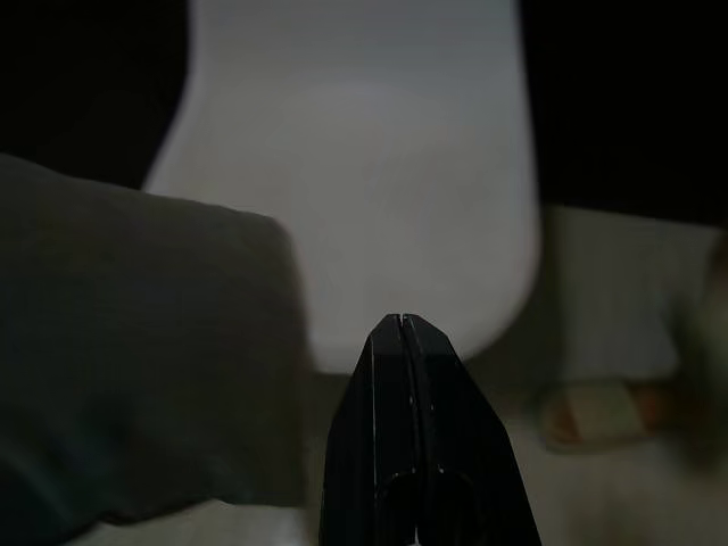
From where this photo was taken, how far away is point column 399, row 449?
Somewhere near 7.0 cm.
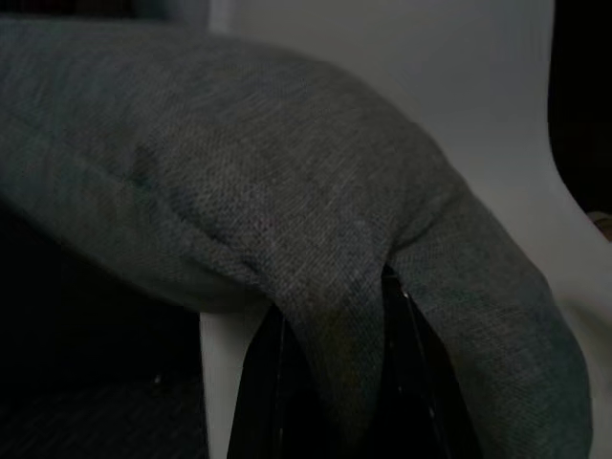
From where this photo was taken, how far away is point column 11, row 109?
Somewhere near 12.2 cm.
